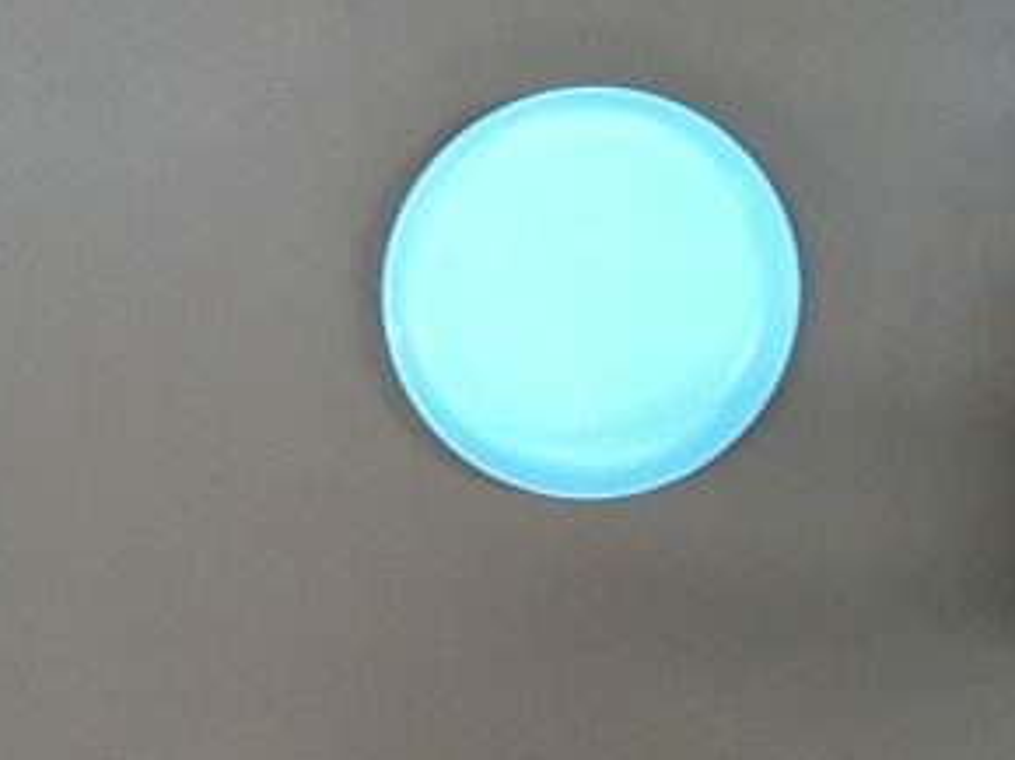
What depth does the camera see the blue plate at? -> I'd estimate 61.9cm.
Can you estimate how wide the blue plate actually is? -> About 18.7cm.
